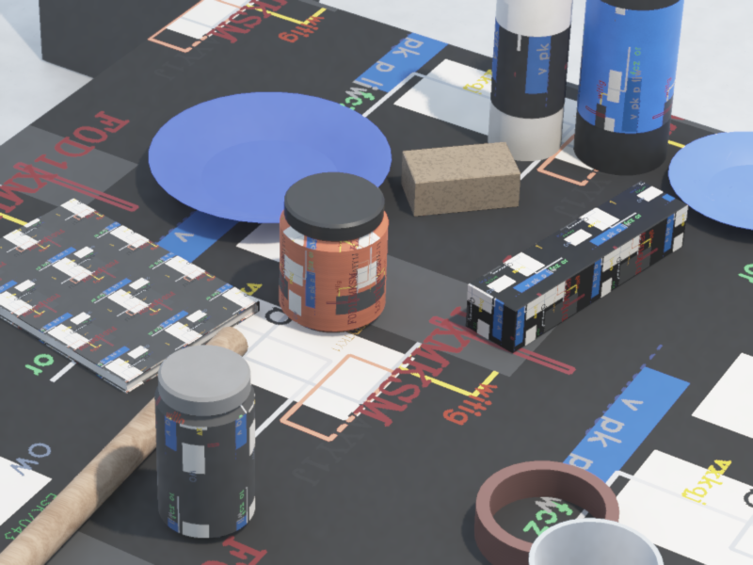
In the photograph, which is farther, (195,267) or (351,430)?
(195,267)

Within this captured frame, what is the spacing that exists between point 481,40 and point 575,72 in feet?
0.53

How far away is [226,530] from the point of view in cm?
158.9

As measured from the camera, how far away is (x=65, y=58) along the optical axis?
11.746 feet

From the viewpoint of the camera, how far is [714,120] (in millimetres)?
3526

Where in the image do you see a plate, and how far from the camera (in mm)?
(262, 152), 1972 mm

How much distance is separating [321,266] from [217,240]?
0.16 metres

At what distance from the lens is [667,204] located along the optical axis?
73.27 inches

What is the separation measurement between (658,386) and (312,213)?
0.898 feet

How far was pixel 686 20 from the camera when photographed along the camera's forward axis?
3.76 meters

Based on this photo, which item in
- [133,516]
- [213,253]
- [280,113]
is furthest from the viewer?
[280,113]

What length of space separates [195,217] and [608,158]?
334mm

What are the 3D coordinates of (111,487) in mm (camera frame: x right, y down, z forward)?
(-174, 134, 1614)

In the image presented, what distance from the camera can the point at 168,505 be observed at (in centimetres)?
158.6

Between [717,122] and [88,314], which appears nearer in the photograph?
[88,314]

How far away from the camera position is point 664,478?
165.9 cm

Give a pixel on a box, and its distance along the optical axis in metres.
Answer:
[575, 266], 1.791 metres

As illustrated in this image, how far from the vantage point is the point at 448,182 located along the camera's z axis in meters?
1.90

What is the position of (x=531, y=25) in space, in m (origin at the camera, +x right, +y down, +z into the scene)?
(0.120, -0.199, 1.906)
